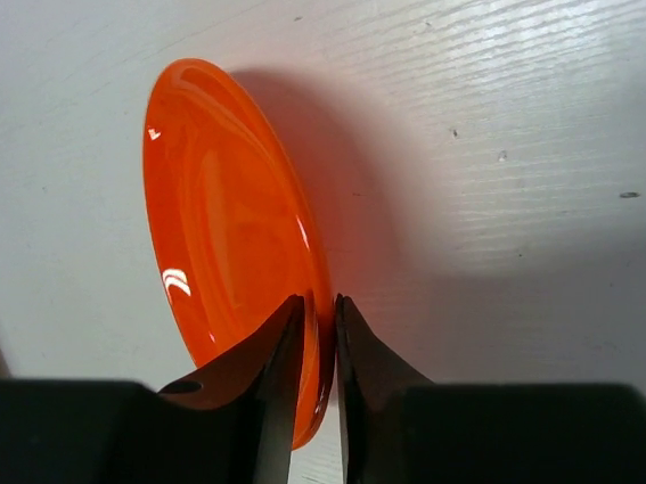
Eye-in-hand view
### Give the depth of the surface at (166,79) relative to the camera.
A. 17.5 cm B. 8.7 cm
A

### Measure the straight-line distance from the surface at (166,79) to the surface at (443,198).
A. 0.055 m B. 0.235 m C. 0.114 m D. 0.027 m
C

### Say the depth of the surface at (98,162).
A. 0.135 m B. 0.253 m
B

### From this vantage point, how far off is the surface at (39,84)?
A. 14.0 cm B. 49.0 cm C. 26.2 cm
C

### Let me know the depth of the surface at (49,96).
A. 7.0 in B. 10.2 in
B

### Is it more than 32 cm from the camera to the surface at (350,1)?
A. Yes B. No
B

